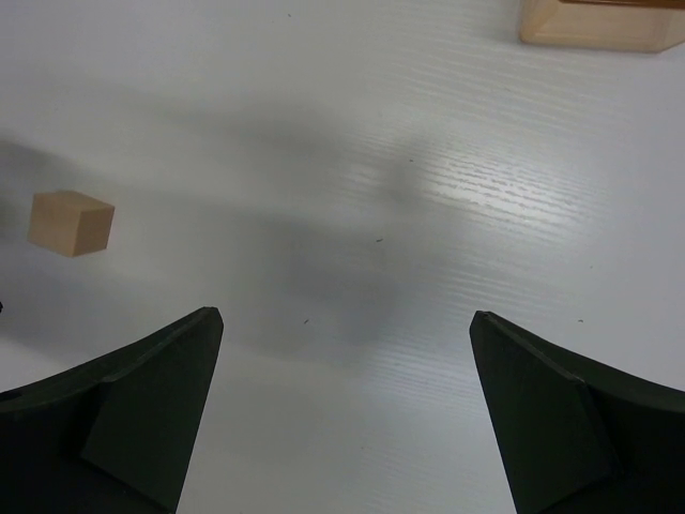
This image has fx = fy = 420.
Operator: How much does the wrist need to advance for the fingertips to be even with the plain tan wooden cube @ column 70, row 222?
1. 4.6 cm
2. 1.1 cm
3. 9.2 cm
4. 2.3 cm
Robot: 3
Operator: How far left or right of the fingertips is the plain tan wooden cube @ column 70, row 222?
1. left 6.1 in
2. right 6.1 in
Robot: 1
